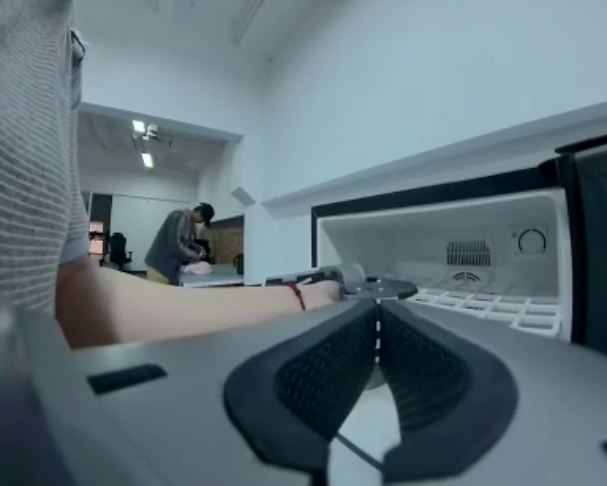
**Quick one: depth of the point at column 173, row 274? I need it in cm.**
Approximately 313.1 centimeters

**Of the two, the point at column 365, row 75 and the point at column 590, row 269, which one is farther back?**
The point at column 365, row 75

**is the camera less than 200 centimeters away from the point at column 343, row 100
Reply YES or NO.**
YES

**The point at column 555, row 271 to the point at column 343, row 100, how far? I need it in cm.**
Approximately 134.8 centimeters

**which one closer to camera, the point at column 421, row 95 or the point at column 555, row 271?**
The point at column 555, row 271

